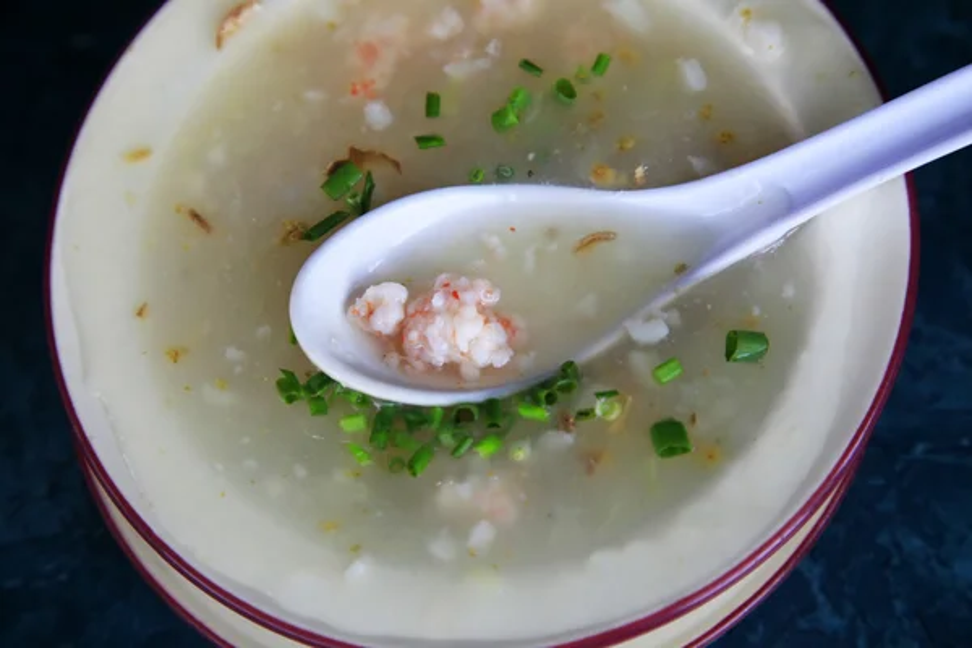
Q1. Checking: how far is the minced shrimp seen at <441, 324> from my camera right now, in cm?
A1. 25.2 cm

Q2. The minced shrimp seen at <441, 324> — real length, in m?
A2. 0.027 m

